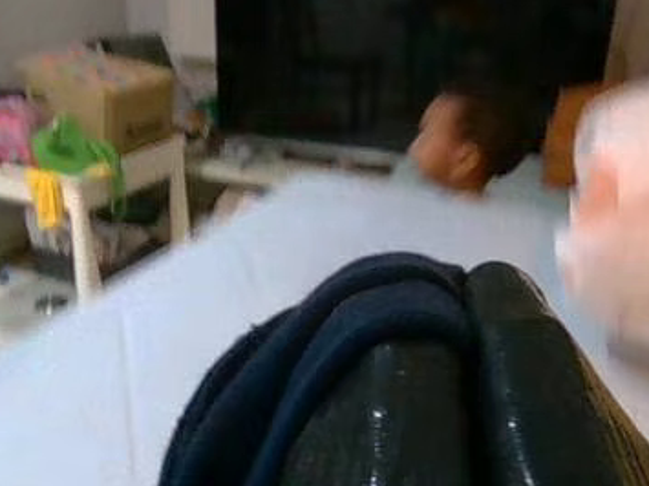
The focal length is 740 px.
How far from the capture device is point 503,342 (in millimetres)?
72

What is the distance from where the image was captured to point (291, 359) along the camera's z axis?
7.8 centimetres

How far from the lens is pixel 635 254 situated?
44.1cm

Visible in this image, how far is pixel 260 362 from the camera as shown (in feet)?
0.259

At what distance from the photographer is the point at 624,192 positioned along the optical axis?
46.1cm

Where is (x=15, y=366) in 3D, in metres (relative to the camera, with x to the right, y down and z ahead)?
(-0.211, 0.086, 0.528)

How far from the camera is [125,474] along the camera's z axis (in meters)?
0.423

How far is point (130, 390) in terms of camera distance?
19.86 inches

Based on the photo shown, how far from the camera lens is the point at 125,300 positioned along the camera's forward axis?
63.7 centimetres

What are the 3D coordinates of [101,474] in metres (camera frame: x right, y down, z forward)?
(-0.124, 0.130, 0.422)

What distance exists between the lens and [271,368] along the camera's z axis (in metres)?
0.078

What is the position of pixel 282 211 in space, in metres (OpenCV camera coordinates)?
(-0.047, -0.036, 0.881)
